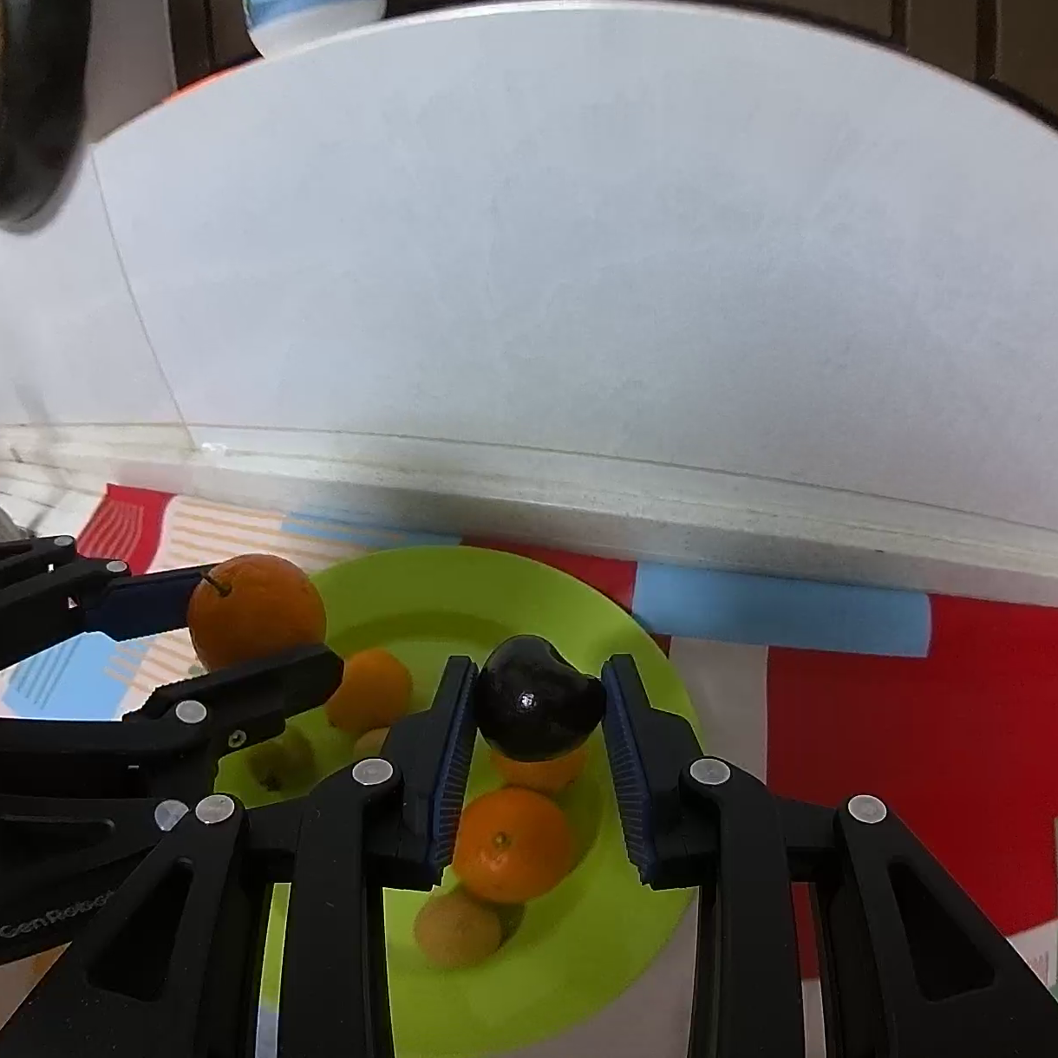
**To set a cup down right next to the orange at (257,610), which side of the image should it go on, right or left?
1: left
2: right**
1

**Reading this image like a line of English text, which would you reach first, the dark plum or the orange at (257,610)?
1: the orange
2: the dark plum**
1

**If the items were numbered upward starting from the bottom of the picture, which of the tan fruit at (456,929) or the orange at (257,610) gets the smaller number?
1: the tan fruit
2: the orange**
1

